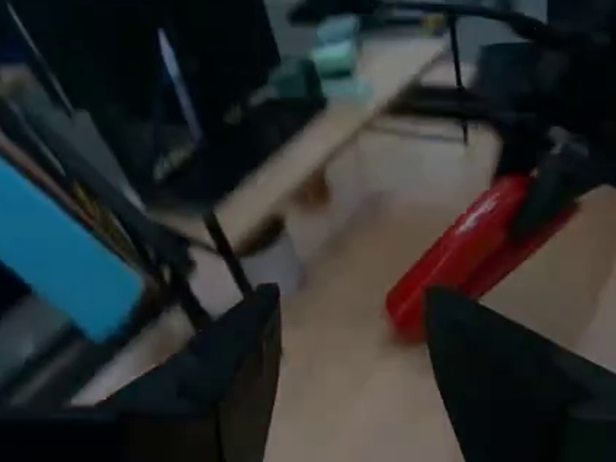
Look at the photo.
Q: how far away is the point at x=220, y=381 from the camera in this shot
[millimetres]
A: Maybe 63 mm.
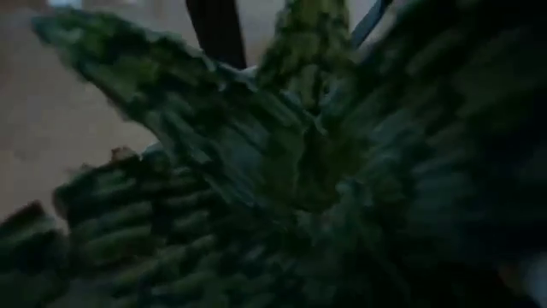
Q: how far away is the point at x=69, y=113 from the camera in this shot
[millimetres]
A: Maybe 169 mm.
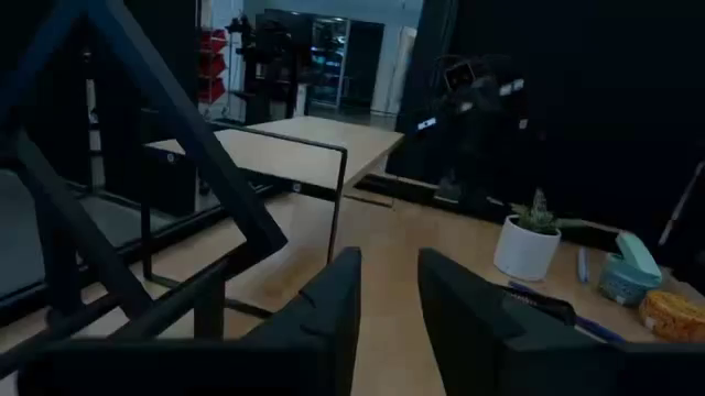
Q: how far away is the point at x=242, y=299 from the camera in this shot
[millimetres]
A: Maybe 373 mm.
